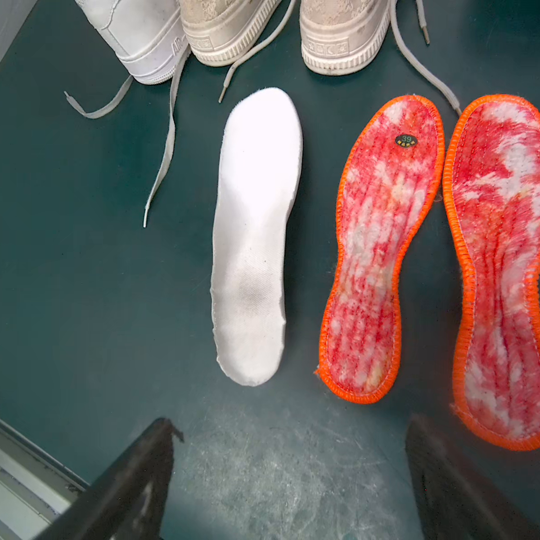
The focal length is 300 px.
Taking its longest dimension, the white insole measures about 259 mm.
